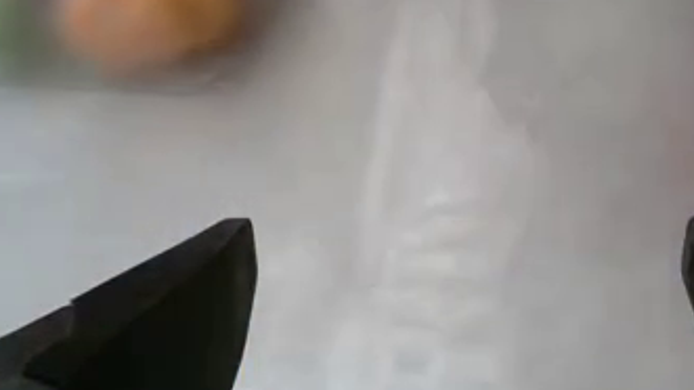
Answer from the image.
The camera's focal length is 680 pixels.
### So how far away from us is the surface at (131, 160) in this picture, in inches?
13.4 in

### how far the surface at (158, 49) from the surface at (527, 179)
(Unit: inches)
7.3 in

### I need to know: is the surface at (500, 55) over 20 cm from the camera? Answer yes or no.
yes

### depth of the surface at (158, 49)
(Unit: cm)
33.3 cm

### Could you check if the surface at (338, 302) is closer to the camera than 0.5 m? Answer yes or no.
yes

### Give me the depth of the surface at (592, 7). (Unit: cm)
31.5 cm

